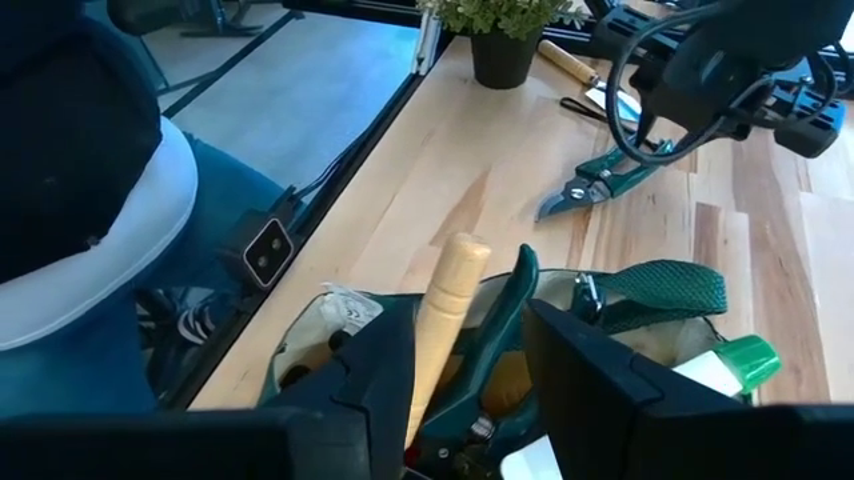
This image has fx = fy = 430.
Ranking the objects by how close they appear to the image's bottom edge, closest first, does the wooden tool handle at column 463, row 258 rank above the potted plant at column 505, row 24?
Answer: yes
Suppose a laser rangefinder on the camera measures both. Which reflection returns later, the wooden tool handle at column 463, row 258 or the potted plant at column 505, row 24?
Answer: the potted plant
